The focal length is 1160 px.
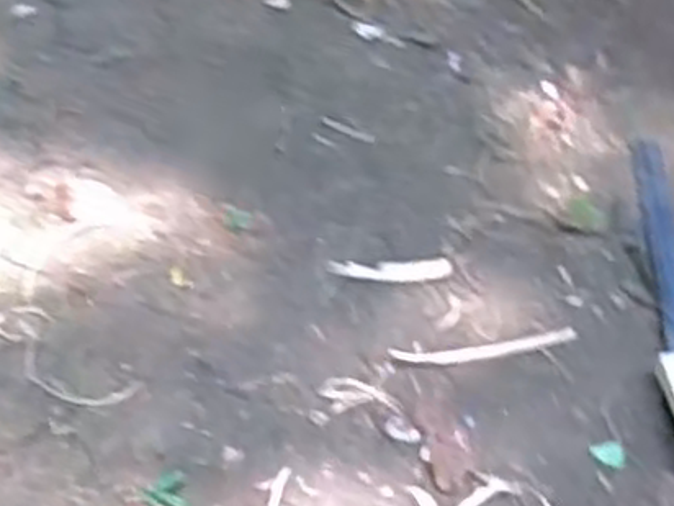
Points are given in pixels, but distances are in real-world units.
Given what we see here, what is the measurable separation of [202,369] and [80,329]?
0.363 feet

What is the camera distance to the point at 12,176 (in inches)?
44.30

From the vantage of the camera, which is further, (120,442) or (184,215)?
(184,215)

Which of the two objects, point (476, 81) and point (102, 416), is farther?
point (476, 81)

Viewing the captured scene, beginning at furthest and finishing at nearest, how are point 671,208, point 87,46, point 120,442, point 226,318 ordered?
point 87,46 > point 671,208 > point 226,318 > point 120,442

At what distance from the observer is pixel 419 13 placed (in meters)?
1.367

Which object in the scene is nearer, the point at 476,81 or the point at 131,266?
the point at 131,266

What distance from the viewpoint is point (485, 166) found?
1.177m

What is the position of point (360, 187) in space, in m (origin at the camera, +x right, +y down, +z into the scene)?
(0.024, -0.065, 1.148)

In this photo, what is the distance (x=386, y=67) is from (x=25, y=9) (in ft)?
1.340

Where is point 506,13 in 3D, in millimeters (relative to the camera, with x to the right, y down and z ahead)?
(202, -285, 1380)

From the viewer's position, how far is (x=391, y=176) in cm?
116.5

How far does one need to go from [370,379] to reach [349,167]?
27.4 cm

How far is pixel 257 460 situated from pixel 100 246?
274 mm

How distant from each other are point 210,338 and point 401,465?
20.6cm

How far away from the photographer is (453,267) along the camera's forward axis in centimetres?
106.2

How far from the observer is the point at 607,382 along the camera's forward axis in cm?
98.3

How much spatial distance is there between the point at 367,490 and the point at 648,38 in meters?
0.720

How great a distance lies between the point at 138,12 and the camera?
133.3 cm

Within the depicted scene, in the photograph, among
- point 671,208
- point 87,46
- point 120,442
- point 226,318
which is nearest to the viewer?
point 120,442

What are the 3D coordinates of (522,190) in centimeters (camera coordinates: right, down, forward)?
(18.5, -6.2, 114.7)

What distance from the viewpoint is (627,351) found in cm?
100.7

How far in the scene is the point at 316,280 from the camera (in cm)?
104.9
